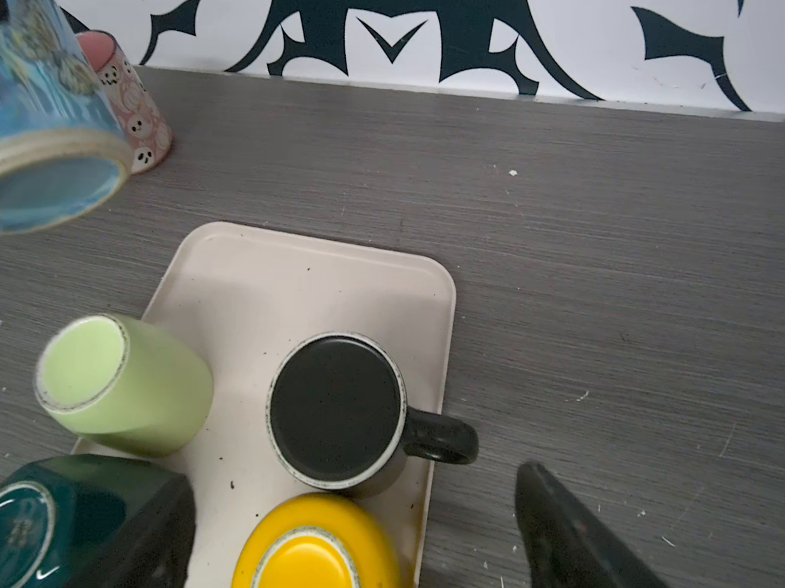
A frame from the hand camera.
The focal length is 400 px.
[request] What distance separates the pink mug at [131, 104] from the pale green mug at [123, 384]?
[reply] 29.5 cm
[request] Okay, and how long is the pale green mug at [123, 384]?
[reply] 11.9 cm
